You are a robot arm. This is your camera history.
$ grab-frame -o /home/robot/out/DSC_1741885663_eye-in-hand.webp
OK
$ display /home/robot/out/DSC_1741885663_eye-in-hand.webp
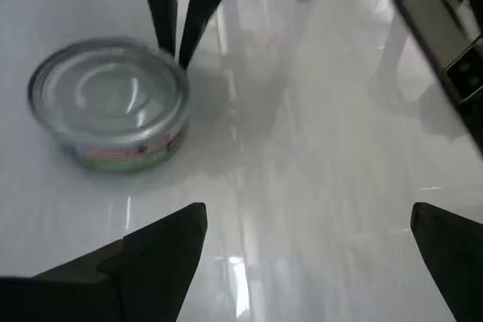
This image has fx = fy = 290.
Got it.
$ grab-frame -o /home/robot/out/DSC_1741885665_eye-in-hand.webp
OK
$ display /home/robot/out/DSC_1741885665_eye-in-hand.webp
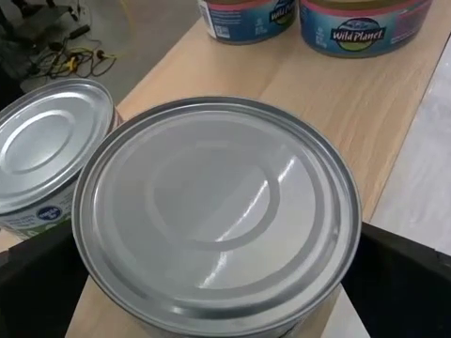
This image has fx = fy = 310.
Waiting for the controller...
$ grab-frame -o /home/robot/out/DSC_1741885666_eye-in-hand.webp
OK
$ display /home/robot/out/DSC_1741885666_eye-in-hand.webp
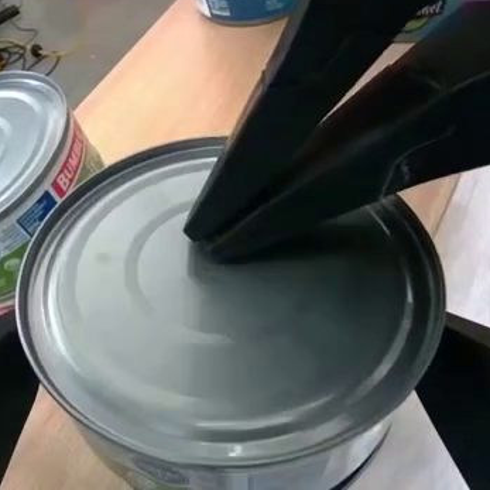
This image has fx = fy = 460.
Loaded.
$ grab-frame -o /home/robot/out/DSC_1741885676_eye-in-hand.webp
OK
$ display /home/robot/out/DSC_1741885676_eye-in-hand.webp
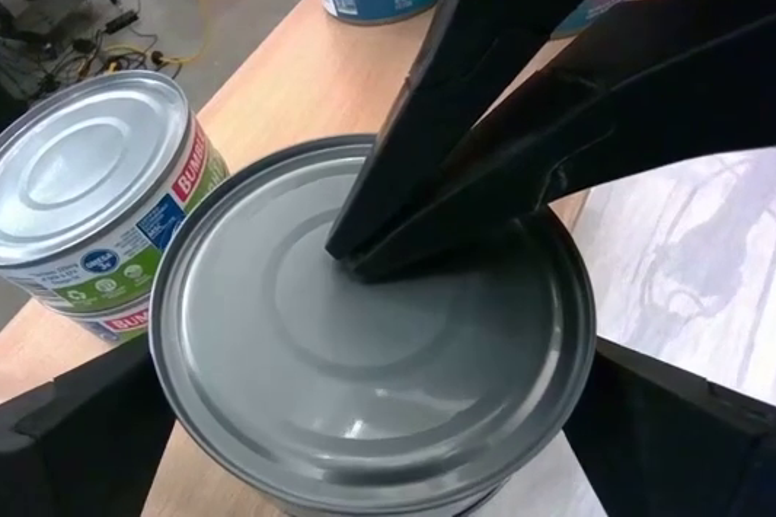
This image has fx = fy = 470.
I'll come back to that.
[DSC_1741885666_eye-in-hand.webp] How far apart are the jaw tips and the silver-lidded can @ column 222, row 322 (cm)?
roughly 1.9 centimetres
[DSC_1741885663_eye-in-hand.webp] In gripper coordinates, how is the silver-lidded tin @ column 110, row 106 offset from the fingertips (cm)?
11.2 centimetres to the left, 3.0 centimetres up and 7.2 centimetres forward
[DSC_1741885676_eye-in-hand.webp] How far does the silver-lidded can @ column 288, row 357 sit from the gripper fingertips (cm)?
roughly 2.3 centimetres
